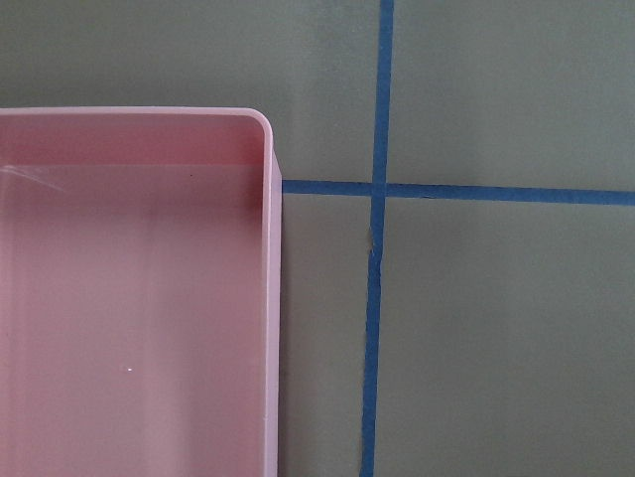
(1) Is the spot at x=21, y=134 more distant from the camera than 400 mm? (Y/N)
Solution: N
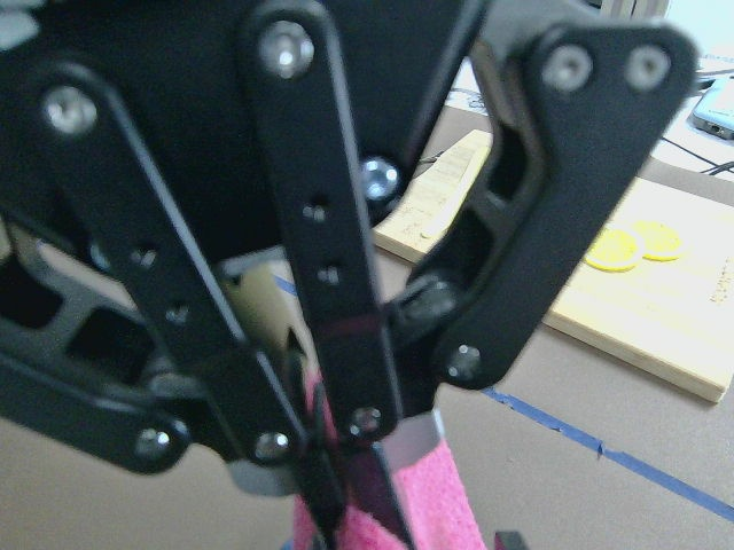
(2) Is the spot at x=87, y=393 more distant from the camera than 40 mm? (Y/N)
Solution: Y
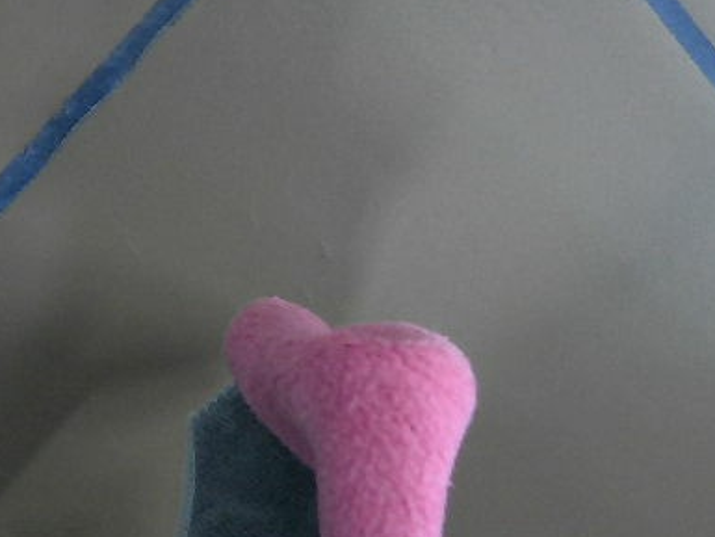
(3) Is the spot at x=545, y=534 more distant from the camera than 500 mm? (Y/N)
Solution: N
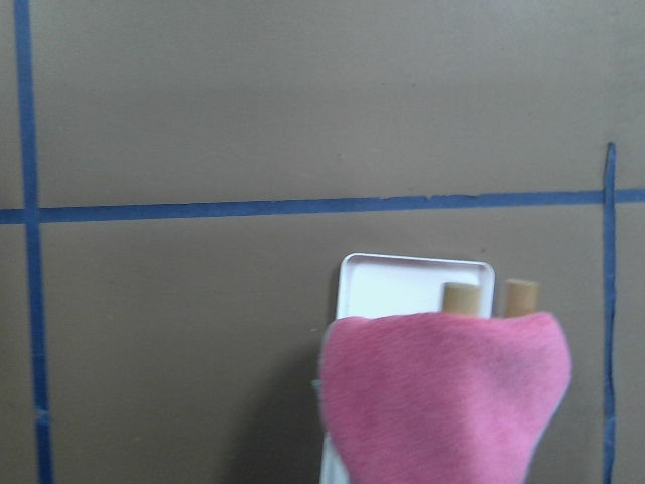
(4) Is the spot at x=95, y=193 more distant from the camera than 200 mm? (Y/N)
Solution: Y
